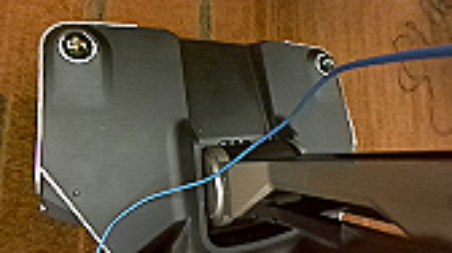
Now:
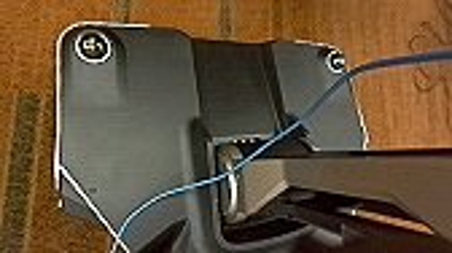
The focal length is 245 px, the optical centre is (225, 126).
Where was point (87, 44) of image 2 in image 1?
[71, 44]
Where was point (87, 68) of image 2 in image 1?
[71, 68]
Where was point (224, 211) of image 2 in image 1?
[211, 214]
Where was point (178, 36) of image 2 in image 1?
[166, 36]
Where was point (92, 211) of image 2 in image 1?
[74, 214]
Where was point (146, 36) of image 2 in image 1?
[133, 36]
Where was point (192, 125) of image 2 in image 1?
[179, 127]
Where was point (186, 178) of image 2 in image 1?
[173, 181]
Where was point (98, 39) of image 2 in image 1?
[82, 38]
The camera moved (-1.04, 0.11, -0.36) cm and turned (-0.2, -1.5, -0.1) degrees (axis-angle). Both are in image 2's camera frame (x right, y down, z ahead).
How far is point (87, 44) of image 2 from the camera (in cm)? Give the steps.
Match in image 1: (71, 44)
Lens distortion: small
Corrected for the turn = (71, 44) rotated by (0.2, 1.5, 0.1) degrees = (80, 44)
Disparity in x = 80 - 87 = -7 px, too small to triangulate
Depth ~ 40.1 cm
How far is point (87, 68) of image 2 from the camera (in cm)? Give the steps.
Match in image 1: (71, 68)
Lens distortion: small
Corrected for the turn = (71, 68) rotated by (0.2, 1.5, 0.1) degrees = (80, 68)
Disparity in x = 80 - 87 = -7 px, too small to triangulate
Depth ~ 40.2 cm
